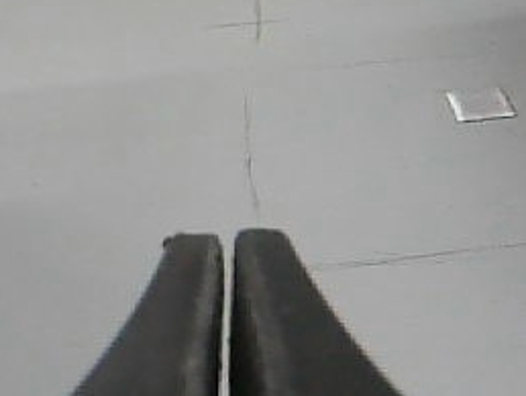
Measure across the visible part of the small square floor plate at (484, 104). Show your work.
True span ≈ 11.5 cm
Opposite edges: (452, 107), (511, 103)
Apparent span = √((511 − 452)² + (107 − 103)²) = 59 px
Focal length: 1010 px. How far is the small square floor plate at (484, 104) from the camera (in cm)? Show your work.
Depth = focal length × true span / apparent span = 1010 × 11.5 / 59 = 196.9 cm
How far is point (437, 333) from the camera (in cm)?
145.8
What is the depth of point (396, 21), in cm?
242.9
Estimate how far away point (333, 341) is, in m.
0.091
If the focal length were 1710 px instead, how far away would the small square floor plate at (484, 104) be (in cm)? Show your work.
Depth = focal length × true span / apparent span = 1710 × 11.5 / 59 = 333.3 cm
